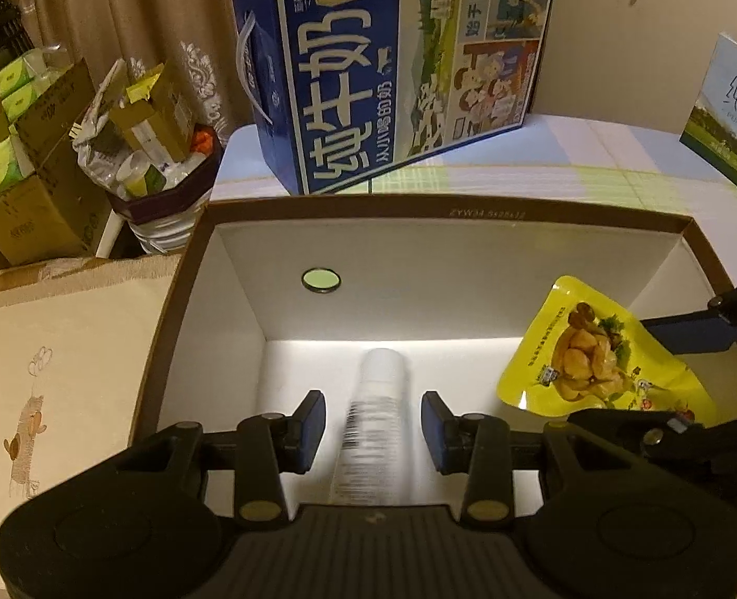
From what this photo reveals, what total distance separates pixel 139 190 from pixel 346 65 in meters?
0.661

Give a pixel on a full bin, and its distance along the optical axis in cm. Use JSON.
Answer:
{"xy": [160, 183], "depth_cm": 71.8}

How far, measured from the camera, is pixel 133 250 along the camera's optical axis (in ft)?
2.796

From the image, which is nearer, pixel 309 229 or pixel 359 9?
pixel 309 229

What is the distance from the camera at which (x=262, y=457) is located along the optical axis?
0.262ft

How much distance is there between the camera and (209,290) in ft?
0.504

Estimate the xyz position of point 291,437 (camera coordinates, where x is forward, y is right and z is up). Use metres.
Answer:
(0.102, -0.022, -0.038)

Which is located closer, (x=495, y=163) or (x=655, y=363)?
(x=655, y=363)

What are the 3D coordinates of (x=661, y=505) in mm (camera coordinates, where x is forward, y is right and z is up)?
(47, 52, -36)

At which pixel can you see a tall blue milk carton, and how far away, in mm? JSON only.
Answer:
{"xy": [395, 79], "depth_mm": 264}

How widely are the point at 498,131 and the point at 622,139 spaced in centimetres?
19.1

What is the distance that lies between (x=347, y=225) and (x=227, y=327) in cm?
7.3

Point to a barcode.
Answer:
(350,423)

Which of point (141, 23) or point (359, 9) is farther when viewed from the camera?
point (141, 23)

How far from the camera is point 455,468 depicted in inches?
3.87

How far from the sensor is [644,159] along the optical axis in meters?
0.370

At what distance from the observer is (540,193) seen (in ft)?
1.072

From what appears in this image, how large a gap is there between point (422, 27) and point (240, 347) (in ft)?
0.834

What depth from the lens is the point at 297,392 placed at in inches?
8.79

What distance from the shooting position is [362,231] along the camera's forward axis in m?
0.165
